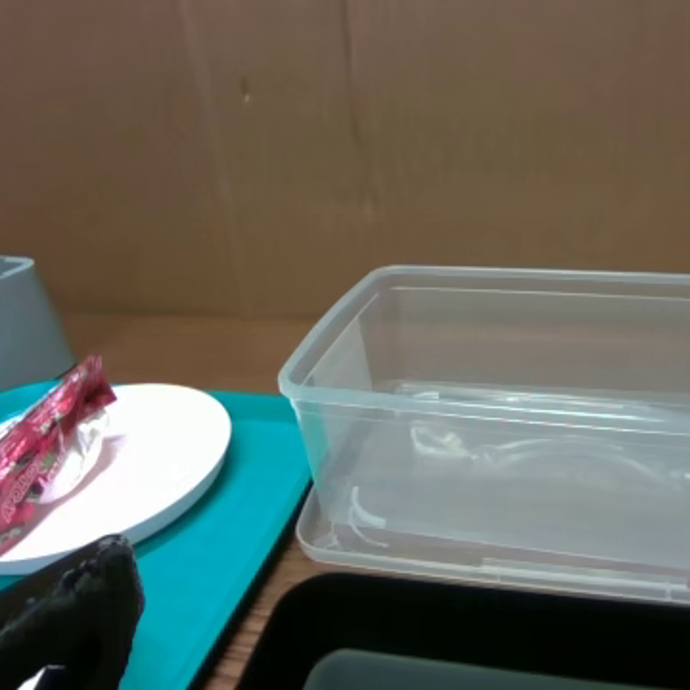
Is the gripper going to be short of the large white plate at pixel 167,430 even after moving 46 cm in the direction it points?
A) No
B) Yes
A

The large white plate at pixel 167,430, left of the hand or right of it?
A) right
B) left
B

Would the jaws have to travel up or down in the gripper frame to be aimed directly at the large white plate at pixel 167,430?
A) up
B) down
B

